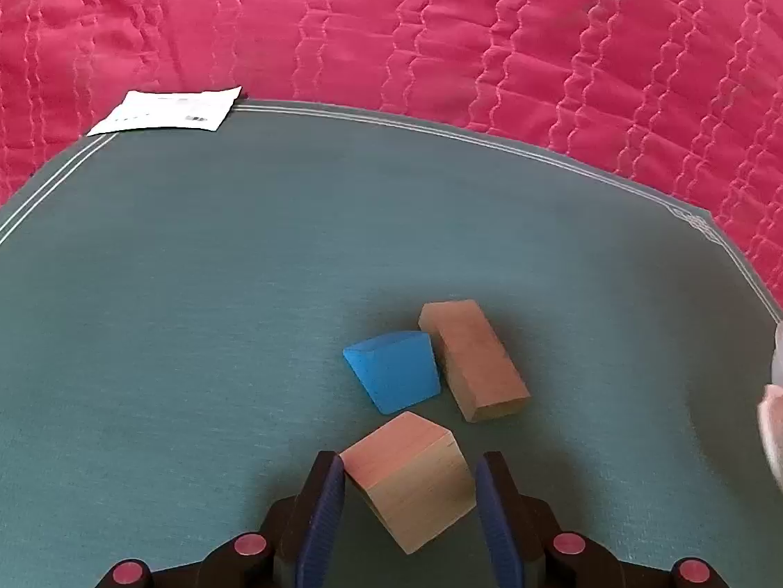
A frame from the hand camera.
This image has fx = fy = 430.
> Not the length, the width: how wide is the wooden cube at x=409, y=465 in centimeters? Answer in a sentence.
I'd say 3.0 centimeters.
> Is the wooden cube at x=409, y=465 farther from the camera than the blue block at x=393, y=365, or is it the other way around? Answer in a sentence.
The blue block is more distant.
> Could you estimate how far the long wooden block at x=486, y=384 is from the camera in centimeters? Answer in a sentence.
The depth is 17.8 centimeters.
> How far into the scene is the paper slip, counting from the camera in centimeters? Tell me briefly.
Close to 32.6 centimeters.
